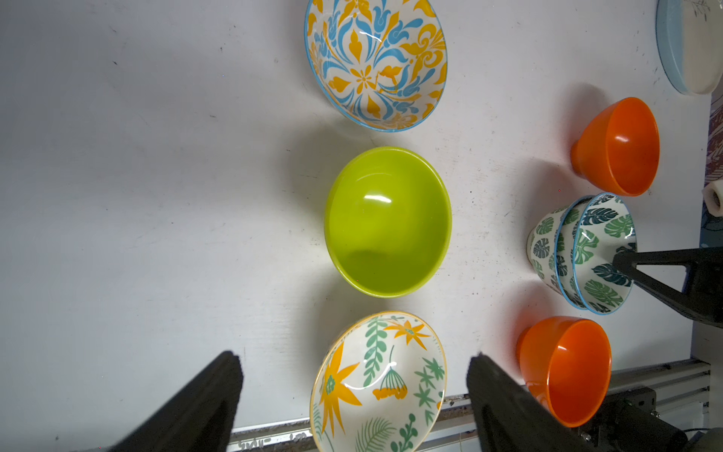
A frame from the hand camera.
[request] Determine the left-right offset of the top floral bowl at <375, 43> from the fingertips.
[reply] Right by 0.017 metres.
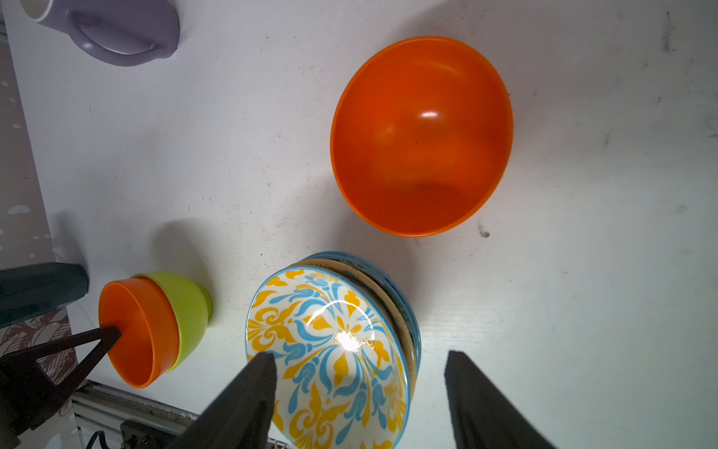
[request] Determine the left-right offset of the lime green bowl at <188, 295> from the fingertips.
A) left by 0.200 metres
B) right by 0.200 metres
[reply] A)
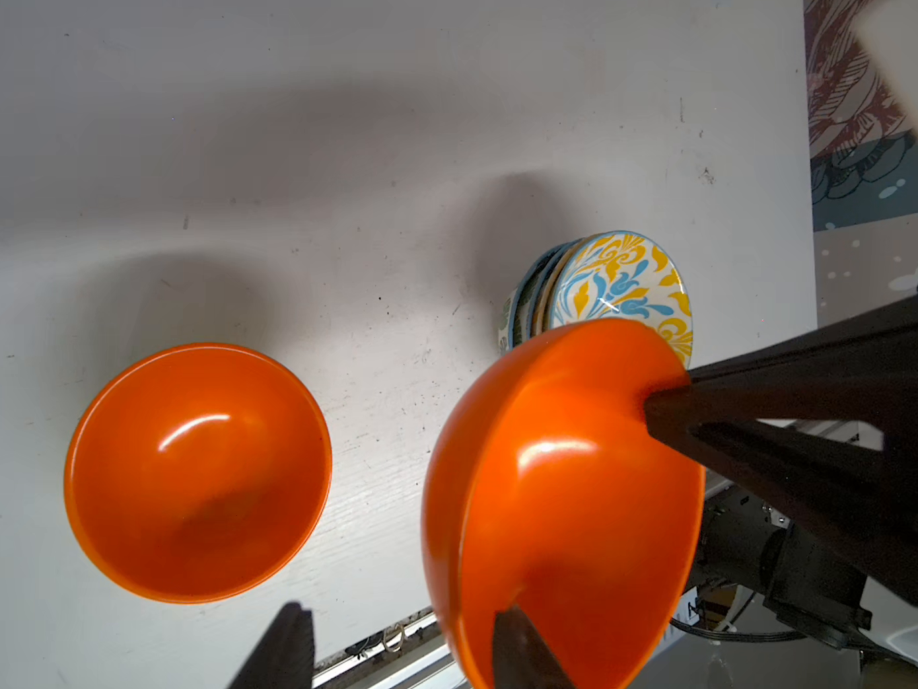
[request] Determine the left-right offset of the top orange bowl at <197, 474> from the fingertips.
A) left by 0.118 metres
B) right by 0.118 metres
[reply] A)
